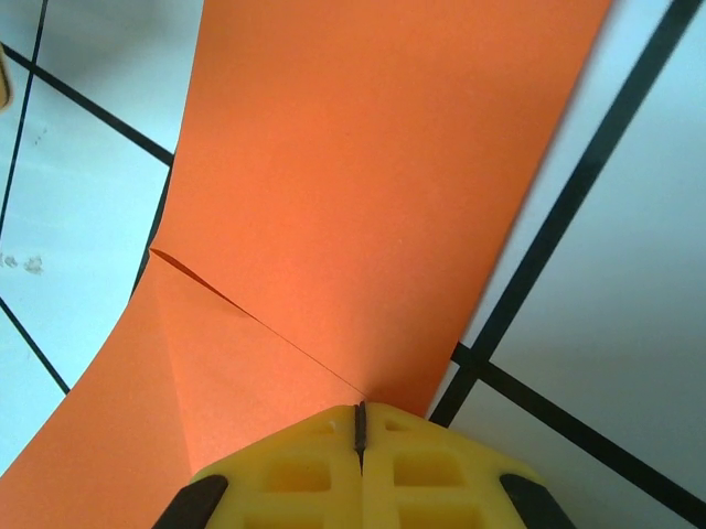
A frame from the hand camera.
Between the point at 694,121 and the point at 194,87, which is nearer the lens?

the point at 694,121

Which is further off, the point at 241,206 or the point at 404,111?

the point at 241,206

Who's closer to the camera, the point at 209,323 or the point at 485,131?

the point at 485,131

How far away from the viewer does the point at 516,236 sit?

78 mm

